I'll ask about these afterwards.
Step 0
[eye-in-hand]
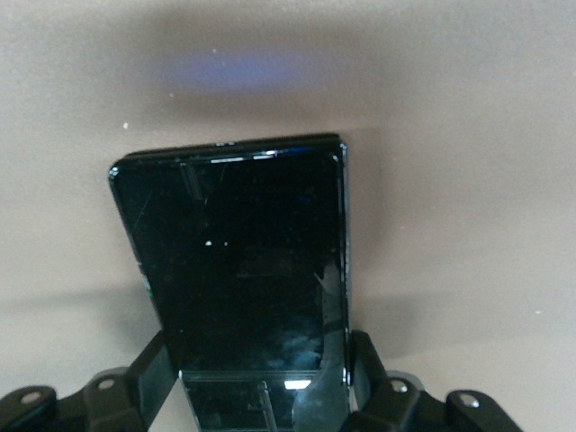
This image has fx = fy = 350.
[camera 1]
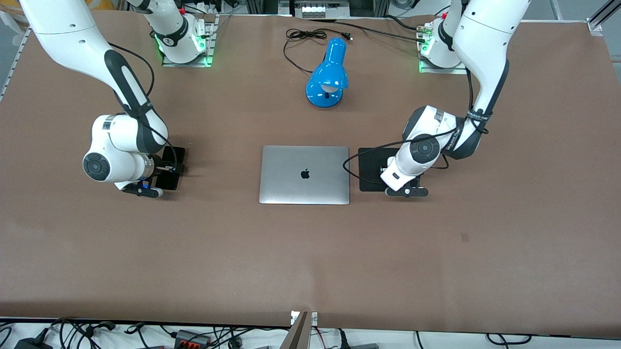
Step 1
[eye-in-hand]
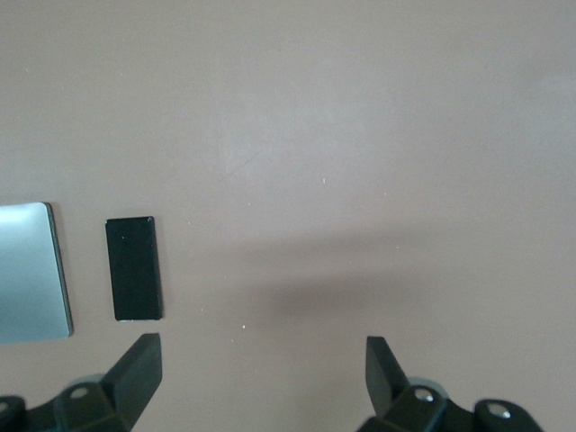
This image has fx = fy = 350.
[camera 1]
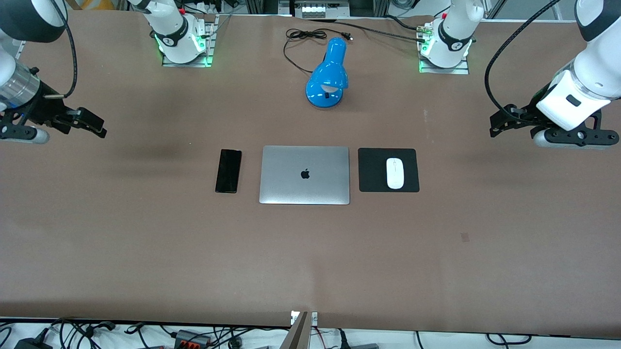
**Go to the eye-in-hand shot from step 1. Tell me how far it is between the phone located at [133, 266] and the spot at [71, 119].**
23.6 cm

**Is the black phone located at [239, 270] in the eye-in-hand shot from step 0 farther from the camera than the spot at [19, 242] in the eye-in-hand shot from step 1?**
no

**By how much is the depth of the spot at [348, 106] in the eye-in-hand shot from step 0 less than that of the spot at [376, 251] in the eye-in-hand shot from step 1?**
40.8 cm

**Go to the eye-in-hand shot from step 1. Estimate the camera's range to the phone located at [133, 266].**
51.9 cm

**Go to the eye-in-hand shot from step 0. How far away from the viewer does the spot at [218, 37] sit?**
9.4 cm

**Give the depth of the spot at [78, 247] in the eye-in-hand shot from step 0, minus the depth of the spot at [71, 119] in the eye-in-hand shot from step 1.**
-38.3 cm

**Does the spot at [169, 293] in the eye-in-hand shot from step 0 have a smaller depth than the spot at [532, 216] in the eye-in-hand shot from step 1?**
yes

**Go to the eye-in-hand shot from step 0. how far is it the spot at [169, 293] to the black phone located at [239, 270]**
2.7 cm

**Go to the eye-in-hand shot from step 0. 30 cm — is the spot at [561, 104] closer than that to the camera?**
yes

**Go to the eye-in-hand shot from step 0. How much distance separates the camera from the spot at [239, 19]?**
9.2 cm

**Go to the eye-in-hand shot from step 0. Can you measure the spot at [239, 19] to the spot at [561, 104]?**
9.7 cm

